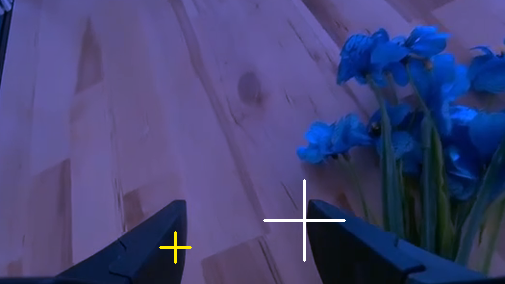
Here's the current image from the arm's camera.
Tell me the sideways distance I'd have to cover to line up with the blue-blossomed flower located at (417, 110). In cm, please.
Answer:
Right by 8.2 cm
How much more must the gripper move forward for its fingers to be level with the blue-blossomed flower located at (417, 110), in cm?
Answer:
5.0 cm
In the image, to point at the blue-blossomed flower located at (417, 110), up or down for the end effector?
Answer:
Up
